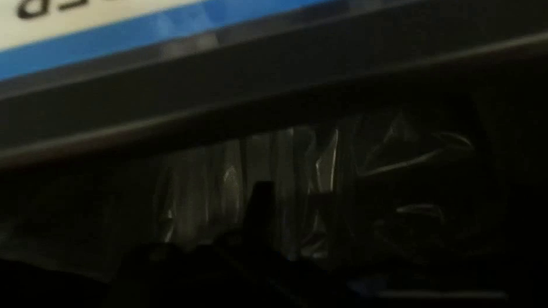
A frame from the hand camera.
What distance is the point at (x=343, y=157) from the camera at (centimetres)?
About 48.4cm
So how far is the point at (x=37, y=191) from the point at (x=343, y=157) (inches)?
About 12.0in
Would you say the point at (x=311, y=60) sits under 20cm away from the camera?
Yes
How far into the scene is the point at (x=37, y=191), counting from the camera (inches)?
About 10.9in
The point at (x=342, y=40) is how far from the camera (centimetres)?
About 10.9cm
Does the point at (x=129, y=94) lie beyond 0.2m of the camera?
No
